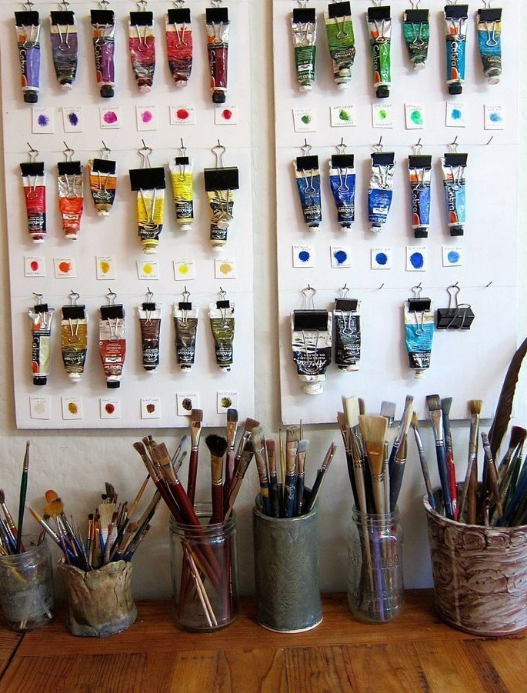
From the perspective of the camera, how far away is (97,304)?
1.17m

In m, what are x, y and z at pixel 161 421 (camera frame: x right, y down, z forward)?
(-0.19, 0.14, 1.18)

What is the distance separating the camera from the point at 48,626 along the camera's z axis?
1.13m

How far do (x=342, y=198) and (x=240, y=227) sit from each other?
19 cm

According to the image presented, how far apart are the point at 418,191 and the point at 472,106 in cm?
18

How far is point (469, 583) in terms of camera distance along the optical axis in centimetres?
104

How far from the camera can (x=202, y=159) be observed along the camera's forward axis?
1140mm

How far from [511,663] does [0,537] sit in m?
0.86

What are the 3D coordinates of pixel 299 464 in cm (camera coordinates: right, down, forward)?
(6, 20, 108)

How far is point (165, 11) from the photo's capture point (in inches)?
43.9

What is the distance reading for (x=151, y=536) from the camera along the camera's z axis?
48.0 inches

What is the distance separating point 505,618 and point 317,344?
0.54m

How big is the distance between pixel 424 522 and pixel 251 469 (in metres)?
0.35

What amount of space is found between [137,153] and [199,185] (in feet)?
0.41

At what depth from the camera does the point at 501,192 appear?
1156 mm

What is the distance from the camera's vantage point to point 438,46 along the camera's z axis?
1126mm

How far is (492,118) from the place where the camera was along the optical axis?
1.14 m

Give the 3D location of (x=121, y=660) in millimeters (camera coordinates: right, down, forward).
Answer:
(-223, 495, 1022)
